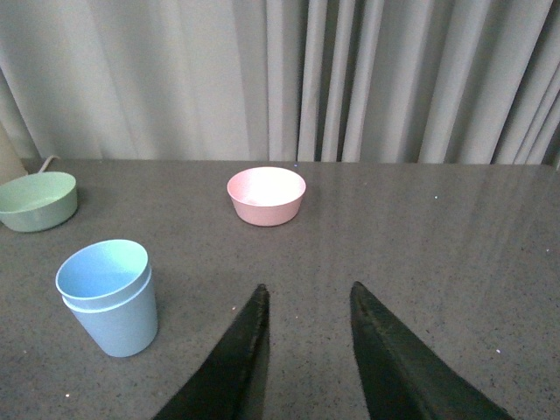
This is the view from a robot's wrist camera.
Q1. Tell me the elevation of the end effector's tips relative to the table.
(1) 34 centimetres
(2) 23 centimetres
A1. 2

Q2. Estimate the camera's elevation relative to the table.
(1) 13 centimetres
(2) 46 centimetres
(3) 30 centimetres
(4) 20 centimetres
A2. 3

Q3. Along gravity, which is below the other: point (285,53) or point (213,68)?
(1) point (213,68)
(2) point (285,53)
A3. 1

